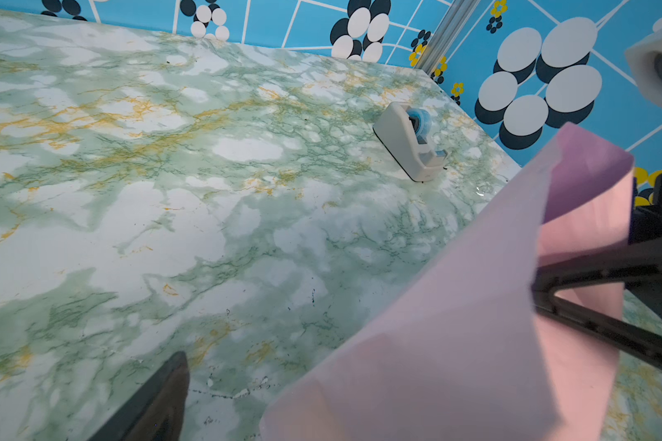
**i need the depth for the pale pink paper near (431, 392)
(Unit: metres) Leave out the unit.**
0.080

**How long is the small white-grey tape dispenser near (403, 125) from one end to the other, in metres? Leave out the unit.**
0.115

